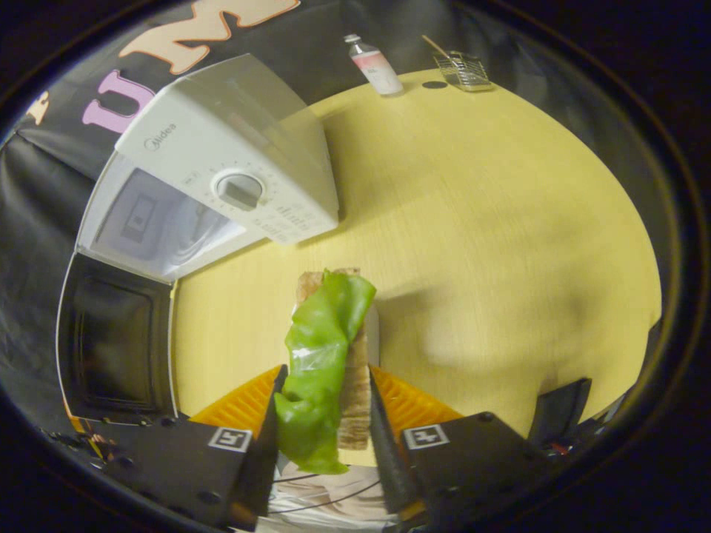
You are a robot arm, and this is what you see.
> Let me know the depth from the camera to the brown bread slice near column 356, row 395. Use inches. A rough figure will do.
Roughly 4 inches.
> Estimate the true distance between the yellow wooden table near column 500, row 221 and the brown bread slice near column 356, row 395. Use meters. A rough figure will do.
About 0.21 meters.
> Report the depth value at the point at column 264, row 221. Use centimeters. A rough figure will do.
23 centimeters or so.
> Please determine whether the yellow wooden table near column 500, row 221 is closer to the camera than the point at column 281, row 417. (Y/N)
N
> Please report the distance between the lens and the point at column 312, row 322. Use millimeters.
About 107 millimeters from the camera.
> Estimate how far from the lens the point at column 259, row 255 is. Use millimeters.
Depth: 316 millimeters.
